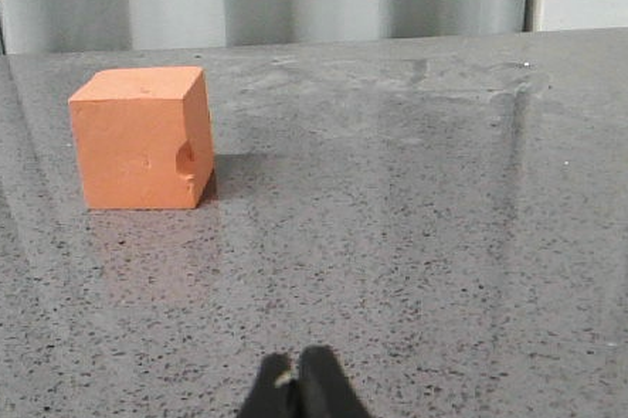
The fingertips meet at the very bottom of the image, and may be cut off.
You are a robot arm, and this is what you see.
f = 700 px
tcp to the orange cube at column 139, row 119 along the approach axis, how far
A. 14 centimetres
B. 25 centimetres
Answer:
B. 25 centimetres
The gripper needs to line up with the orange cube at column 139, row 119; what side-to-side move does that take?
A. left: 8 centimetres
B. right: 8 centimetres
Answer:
A. left: 8 centimetres
